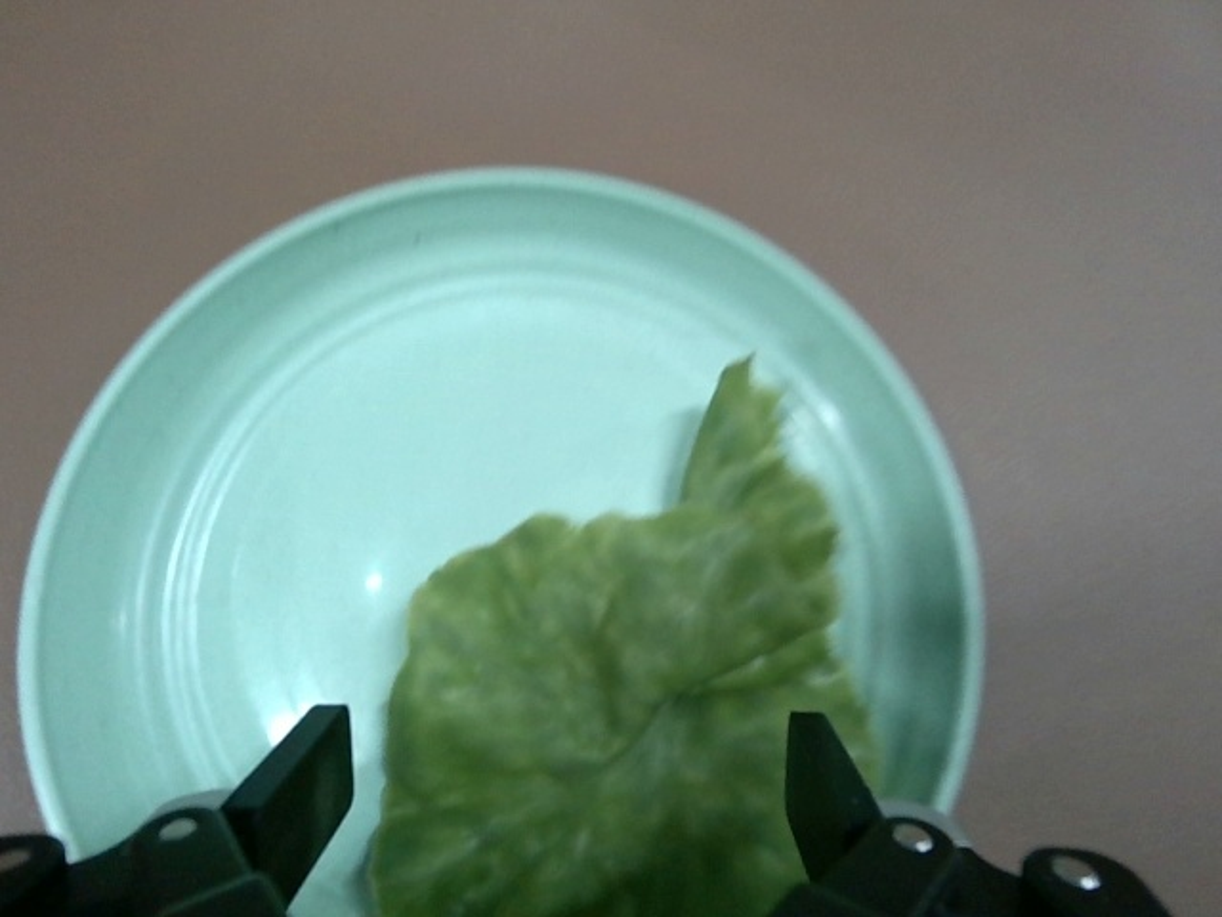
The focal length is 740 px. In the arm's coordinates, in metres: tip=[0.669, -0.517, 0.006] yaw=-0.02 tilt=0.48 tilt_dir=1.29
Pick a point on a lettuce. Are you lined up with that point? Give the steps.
Lettuce: pixel (600, 682)
Where the gripper would land: (570, 746)
Gap right in the picture ≈ 0.006 m
Gap up in the picture ≈ 0.013 m
Picture right, in the arm's axes = (cos(yaw), sin(yaw)) = (cos(-0.02), sin(-0.02)) = (1.000, -0.020)
Picture up, in the arm's axes = (-sin(yaw), cos(yaw)) = (0.020, 1.000)
Move = gap right × picture right + gap up × picture up = 0.006 × (1.000, -0.020) + 0.013 × (0.020, 1.000) = (0.006, 0.013) m
New position = tip + move = (0.669, -0.517) + (0.006, 0.013) = (0.675, -0.504) m
Length of the move = √(0.006² + 0.013²) = 0.014 m
Lined up (within 0.02 m)? 0.014 < 0.02, so yes
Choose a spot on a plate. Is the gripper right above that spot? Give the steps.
Plate: pixel (451, 354)
Where the gripper would land: (570, 746)
Gap right in the picture ≈ -0.032 m
Gap up in the picture ≈ 0.096 m
Picture right, in the arm's axes = (cos(yaw), sin(yaw)) = (cos(-0.02), sin(-0.02)) = (1.000, -0.020)
Picture up, in the arm's axes = (-sin(yaw), cos(yaw)) = (0.020, 1.000)
Move = gap right × picture right + gap up × picture up = -0.032 × (1.000, -0.020) + 0.096 × (0.020, 1.000) = (-0.030, 0.097) m
New position = tip + move = (0.669, -0.517) + (-0.030, 0.097) = (0.639, -0.420) m
Length of the move = √((-0.030)² + 0.097²) = 0.102 m
Lined up (within 0.02 m)? 0.102 ≥ 0.02, so no
